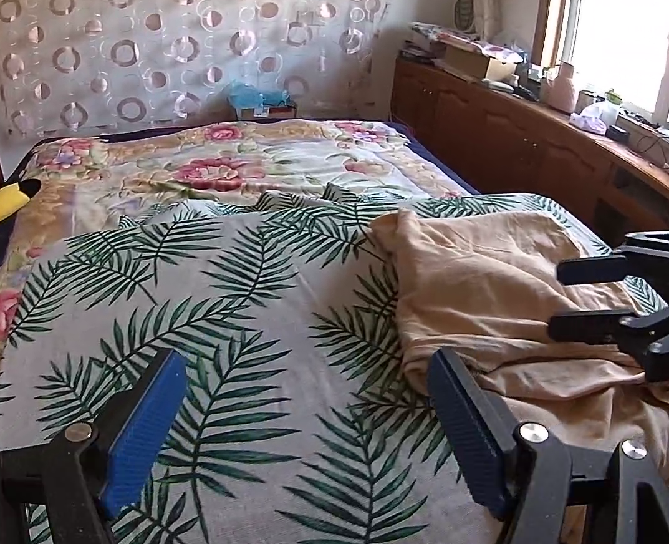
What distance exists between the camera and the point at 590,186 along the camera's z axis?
1.229m

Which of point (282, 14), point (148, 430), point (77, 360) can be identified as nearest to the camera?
point (148, 430)

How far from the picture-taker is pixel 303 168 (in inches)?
45.31

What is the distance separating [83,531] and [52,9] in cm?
218.7

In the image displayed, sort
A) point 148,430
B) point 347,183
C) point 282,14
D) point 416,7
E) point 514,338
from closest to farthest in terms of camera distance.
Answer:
point 148,430, point 514,338, point 347,183, point 282,14, point 416,7

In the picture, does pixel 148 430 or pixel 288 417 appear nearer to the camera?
pixel 148 430

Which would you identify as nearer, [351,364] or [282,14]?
[351,364]

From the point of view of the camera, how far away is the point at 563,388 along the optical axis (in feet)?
0.745

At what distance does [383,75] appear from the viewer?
213.2 centimetres

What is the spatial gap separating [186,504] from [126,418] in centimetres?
13.0

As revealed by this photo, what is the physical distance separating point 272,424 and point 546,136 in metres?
1.613

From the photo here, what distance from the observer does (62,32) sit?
1.273 meters

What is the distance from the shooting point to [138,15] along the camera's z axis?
4.626 feet

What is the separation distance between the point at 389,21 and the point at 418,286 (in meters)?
2.222

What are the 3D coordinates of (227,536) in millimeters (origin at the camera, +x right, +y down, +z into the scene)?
(-51, 135, 156)

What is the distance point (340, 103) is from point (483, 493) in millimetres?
2322

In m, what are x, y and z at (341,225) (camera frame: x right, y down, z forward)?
(0.007, -0.047, 0.394)

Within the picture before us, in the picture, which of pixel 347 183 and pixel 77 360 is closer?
pixel 77 360

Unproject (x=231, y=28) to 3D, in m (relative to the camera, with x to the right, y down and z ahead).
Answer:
(-0.518, -1.265, 1.662)

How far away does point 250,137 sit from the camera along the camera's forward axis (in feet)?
4.250

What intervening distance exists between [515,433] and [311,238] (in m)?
0.309

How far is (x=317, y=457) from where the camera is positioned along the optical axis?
0.203 meters

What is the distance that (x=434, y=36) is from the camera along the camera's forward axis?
1762 mm
